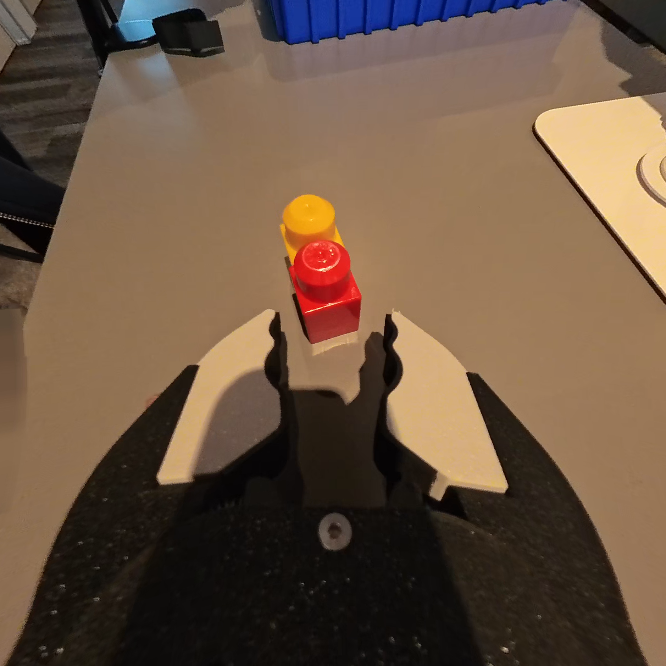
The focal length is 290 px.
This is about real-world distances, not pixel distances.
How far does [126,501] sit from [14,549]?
15.4cm

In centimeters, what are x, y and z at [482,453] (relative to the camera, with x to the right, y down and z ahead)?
(3.6, 2.9, 6.8)

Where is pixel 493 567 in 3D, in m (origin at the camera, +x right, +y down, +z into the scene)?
(0.026, 0.038, 0.047)

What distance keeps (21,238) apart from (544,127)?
451 millimetres

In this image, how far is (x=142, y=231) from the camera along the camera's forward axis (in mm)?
221

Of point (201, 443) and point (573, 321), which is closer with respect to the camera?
point (201, 443)

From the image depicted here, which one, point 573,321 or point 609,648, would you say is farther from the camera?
point 573,321

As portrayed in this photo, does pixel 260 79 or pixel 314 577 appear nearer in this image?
pixel 314 577

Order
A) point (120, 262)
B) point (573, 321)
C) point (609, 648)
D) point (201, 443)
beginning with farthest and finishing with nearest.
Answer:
point (120, 262)
point (573, 321)
point (201, 443)
point (609, 648)

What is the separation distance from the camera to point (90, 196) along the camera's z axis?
23.9cm

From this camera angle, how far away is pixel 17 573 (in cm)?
13.3

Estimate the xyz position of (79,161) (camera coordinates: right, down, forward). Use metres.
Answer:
(-0.229, -0.156, 0.258)

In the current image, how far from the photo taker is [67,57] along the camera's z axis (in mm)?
1925

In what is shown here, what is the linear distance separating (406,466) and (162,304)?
7.41 inches

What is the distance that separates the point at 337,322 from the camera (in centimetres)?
15.9

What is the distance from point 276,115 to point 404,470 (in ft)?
1.079

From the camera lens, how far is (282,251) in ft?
0.682

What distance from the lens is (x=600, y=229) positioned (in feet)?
0.671

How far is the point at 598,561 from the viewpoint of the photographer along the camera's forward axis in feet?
0.168

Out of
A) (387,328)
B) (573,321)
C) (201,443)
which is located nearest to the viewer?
(201,443)

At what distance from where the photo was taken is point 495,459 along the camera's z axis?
0.221 feet

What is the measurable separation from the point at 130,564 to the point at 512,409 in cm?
17.1

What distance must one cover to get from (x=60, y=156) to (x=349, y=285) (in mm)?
2118
